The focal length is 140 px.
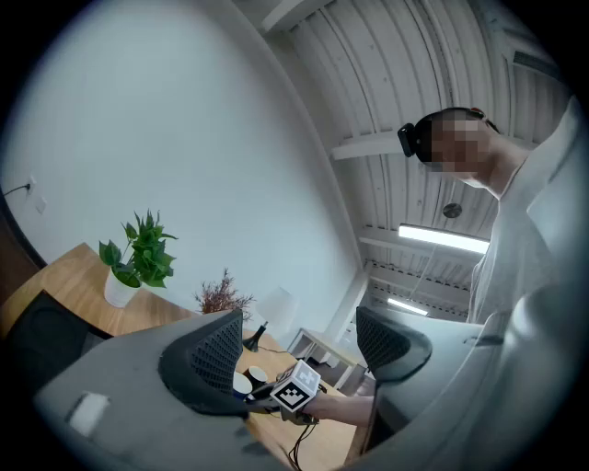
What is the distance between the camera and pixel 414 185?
1.42 m

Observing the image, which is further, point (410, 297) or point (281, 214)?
point (410, 297)

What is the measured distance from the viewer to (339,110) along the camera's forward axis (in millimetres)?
1275

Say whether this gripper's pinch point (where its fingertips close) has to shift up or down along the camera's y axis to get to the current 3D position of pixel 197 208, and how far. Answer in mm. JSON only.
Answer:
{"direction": "up", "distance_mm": 247}

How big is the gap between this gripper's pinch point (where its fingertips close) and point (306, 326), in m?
2.19

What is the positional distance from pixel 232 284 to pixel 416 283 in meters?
3.54

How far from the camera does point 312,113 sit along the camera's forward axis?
3.976ft

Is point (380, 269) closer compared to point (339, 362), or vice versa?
point (339, 362)

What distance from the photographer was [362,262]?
109.36 inches

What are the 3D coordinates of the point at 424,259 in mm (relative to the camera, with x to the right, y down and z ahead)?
(2437, 454, 2067)

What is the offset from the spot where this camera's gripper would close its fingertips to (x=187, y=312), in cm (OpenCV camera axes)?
(-50.2, 29.3, 37.7)

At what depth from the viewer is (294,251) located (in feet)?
4.97

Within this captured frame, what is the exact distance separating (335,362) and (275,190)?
319.3 cm

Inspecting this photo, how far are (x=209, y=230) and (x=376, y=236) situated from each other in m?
2.50

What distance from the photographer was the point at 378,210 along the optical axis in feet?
6.87

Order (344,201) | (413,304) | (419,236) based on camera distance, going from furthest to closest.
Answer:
(413,304)
(344,201)
(419,236)

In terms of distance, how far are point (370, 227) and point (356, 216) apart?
0.49 m

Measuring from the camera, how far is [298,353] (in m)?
1.86

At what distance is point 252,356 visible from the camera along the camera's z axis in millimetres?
526

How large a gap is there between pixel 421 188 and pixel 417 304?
10.559ft

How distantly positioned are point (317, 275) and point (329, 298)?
65.4 cm

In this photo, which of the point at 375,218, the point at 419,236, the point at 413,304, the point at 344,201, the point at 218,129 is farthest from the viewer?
the point at 413,304

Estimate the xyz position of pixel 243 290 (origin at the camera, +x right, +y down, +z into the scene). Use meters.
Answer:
(-0.471, 0.484, 1.148)

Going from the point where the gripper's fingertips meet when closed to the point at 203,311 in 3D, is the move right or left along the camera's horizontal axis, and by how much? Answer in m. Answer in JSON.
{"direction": "left", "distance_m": 0.342}

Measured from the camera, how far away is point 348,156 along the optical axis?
142.0 centimetres

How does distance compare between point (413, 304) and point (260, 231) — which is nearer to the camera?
point (260, 231)

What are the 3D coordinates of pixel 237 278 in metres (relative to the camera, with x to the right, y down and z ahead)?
(-0.498, 0.361, 1.105)
